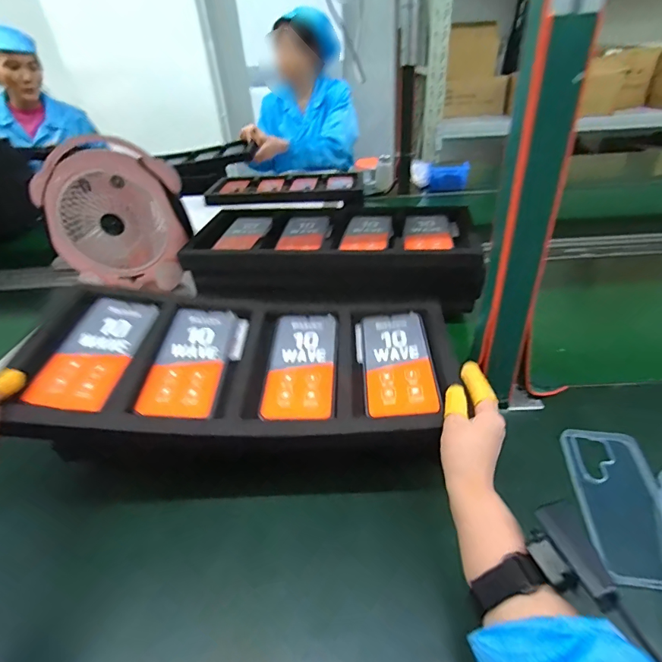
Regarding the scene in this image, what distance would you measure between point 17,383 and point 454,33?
2306 mm

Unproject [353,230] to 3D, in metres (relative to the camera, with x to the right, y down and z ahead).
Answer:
(0.041, -0.178, 0.752)

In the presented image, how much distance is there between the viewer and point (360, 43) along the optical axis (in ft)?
6.835

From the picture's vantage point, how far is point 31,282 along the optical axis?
1.023 metres

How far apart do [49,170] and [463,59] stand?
2.026m

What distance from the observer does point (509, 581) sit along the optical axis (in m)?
0.293

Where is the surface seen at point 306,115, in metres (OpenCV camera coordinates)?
(-0.091, -0.812, 1.613)

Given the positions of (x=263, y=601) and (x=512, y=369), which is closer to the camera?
(x=263, y=601)

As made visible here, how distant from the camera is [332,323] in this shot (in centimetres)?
55.4

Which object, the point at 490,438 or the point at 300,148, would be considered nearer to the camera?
the point at 490,438

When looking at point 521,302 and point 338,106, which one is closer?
point 521,302

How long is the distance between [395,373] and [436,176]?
3.415 feet

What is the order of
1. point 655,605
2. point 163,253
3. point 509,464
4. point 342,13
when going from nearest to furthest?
point 655,605 < point 509,464 < point 163,253 < point 342,13

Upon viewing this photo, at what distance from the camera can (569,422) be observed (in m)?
0.523

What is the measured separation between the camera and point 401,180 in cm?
131.6

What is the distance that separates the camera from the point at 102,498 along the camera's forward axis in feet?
1.705

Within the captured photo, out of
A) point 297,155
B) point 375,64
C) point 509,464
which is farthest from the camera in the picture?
point 375,64

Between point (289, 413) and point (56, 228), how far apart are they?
2.233 ft

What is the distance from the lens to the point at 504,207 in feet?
1.348

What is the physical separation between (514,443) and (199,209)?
3.787 feet

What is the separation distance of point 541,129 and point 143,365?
1.523ft

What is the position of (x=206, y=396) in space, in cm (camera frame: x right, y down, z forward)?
(-13.5, 7.2, 46.2)

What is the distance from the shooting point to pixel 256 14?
6.721 feet
